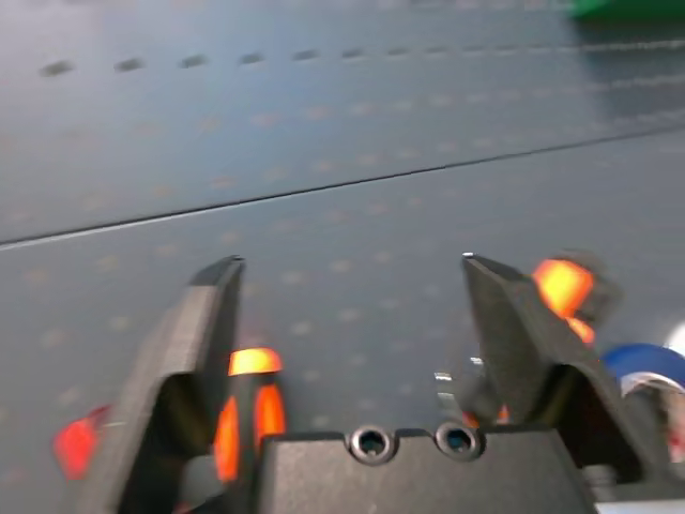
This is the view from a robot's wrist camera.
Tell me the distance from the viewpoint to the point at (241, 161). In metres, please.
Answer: Approx. 0.167 metres.
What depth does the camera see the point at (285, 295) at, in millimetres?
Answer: Approx. 180 millimetres.
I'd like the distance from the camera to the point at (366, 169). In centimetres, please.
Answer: Approx. 18.7 centimetres.
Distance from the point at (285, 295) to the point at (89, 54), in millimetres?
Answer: Approx. 113 millimetres.
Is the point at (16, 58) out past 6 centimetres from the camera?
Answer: Yes.
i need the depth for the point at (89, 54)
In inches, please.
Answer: Approx. 5.7 inches.
